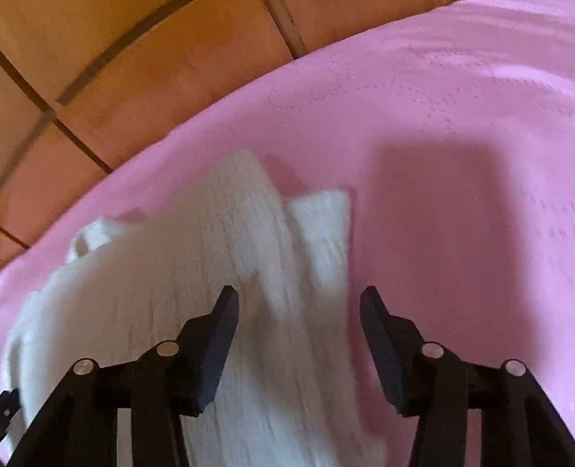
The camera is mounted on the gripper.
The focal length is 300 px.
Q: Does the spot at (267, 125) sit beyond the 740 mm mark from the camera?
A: No.
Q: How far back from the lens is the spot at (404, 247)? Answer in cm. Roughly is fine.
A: Roughly 20 cm.
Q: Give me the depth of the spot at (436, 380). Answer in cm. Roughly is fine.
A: Roughly 6 cm.
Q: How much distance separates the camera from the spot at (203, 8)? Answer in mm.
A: Roughly 313 mm.
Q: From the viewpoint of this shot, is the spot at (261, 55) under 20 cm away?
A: No.
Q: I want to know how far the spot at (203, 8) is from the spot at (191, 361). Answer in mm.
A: Roughly 429 mm.
